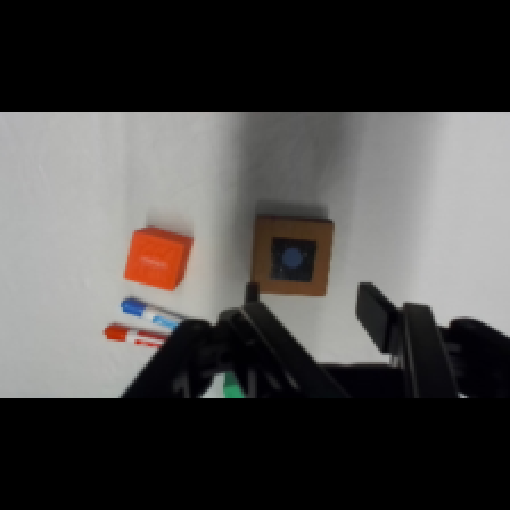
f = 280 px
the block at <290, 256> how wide roughly 3.4 inches
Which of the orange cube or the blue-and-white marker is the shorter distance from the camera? the orange cube
